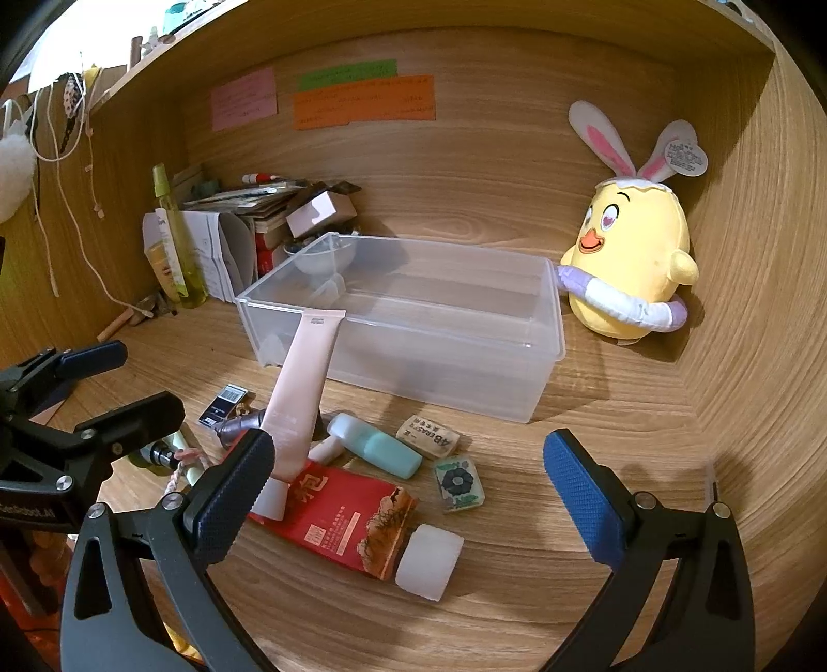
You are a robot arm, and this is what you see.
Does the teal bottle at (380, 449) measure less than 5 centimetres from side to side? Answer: Yep
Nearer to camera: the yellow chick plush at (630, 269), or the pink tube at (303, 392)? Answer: The pink tube
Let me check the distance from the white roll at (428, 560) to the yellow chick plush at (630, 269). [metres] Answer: 0.278 metres
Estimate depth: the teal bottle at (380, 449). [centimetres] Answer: 20.6 centimetres
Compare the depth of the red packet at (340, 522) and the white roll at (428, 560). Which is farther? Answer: The red packet
